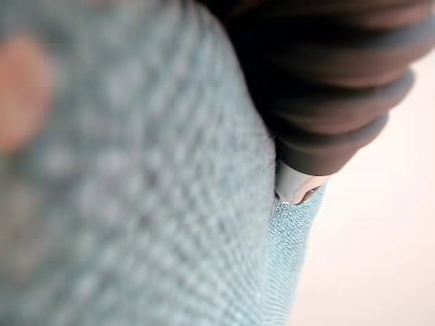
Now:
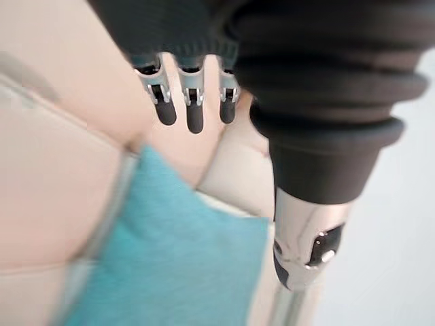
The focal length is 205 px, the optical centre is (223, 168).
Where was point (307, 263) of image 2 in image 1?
moved
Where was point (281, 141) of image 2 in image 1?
on the gripper
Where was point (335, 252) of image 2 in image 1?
moved
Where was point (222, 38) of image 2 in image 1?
on the gripper
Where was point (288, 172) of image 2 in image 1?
on the gripper
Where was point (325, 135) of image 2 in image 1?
on the gripper
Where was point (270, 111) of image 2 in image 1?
on the gripper
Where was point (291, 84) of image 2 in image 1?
on the gripper
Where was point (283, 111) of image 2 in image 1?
on the gripper
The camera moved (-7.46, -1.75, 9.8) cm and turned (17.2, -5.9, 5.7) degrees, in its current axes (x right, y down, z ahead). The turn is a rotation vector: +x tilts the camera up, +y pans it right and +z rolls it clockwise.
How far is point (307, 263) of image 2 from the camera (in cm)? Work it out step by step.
Same point in image 1: it moved, so can't triangulate
Depth ≈ 12.9 cm
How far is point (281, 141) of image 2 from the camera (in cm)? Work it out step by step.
Same point in image 1: it moves with the camera, so can't triangulate
Depth ≈ 7.5 cm
